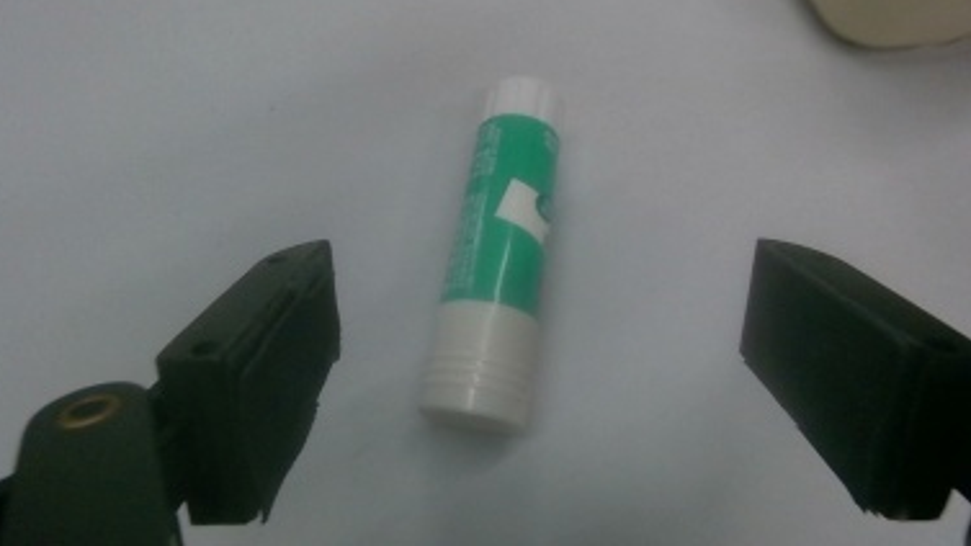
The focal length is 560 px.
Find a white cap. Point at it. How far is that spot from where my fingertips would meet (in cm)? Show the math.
Where the fingertips would meet: at (535, 274), depth ≈ 11.4 cm
White cap: at (521, 96), depth ≈ 16.1 cm
Forward = object depth − fingertip depth = 16.1 − 11.4 = 4.7 cm
Right of the fingertips ≈ 0.0 cm
Down from the fingertips ≈ -4.8 cm
Distance = √(forward² + right² + down²) = √(4.7² + 0.0² + (-4.8)²) = 6.7 cm
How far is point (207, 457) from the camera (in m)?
0.065
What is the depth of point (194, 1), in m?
0.196
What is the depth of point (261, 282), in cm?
8.2
